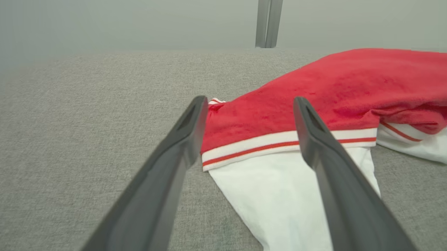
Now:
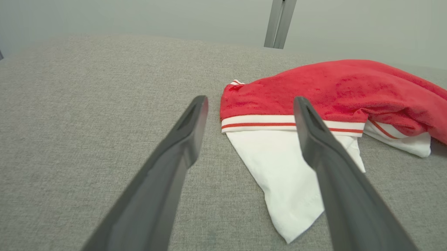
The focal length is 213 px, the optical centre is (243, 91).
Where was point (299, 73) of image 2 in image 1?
[290, 81]
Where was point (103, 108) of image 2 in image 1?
[63, 152]
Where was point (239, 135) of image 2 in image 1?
[224, 171]
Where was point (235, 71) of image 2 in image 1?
[219, 83]
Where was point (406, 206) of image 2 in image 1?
[437, 236]
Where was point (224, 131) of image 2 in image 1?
[205, 169]
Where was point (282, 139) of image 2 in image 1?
[278, 166]
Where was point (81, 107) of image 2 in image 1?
[38, 153]
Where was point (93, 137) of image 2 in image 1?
[48, 193]
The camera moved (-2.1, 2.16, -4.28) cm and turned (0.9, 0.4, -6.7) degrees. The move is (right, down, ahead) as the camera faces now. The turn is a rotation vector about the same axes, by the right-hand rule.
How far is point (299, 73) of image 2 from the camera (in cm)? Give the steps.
In image 1: (290, 81)
Lens distortion: small
Corrected for the turn = (290, 81) rotated by (-0.9, -0.4, 6.7) degrees = (289, 90)
Shift in y = 90 - 73 = 17 px
Pixels from centre = 90 - 91 = -1 px
Depth = (focal length * move down - pixels from centre * move ahead) / shift = (213 * 2.16 - (-1) * (-4.28)) / 17 = (460.08 - 4.28) / 17 = 455.8 / 17 = 26.8 cm
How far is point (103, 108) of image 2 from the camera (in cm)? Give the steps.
In image 1: (63, 152)
Lens distortion: too large to triangulate
Depth by eye ~ 23.9 cm
